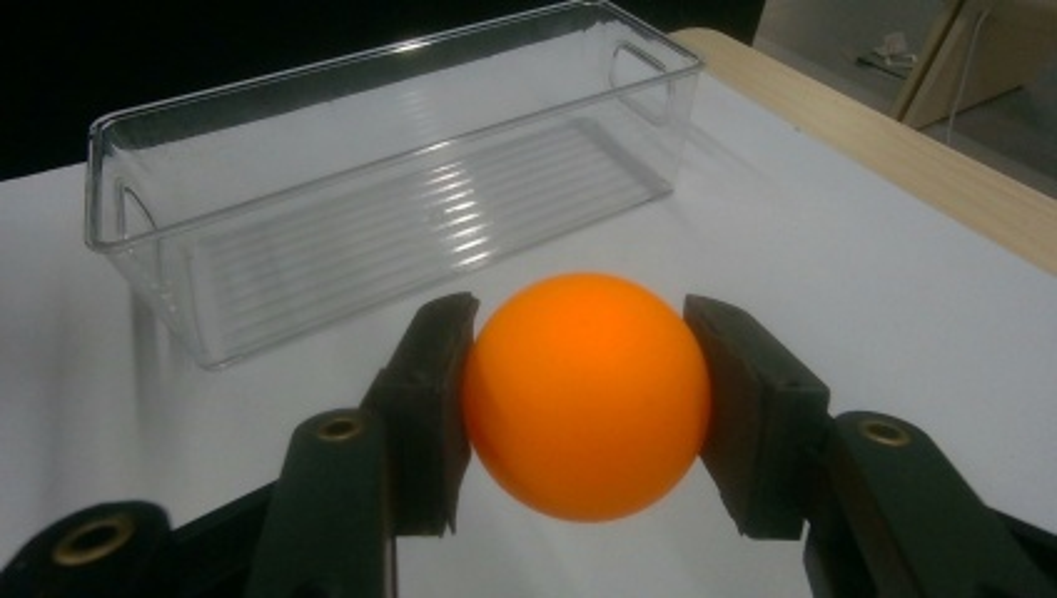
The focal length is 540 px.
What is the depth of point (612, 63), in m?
0.310
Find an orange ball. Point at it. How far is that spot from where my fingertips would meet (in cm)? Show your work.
Where the fingertips would meet: at (570, 330), depth ≈ 11.2 cm
Orange ball: at (584, 379), depth ≈ 7.0 cm
Ahead = object depth − fingertip depth = 7.0 − 11.2 = -4.2 cm
Right of the fingertips ≈ -0.1 cm
Down from the fingertips ≈ 0.4 cm
Straight-line distance = √(ahead² + right² + down²) = √((-4.2)² + (-0.1)² + 0.4²) = 4.2 cm
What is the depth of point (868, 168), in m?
0.340
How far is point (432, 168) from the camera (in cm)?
21.8
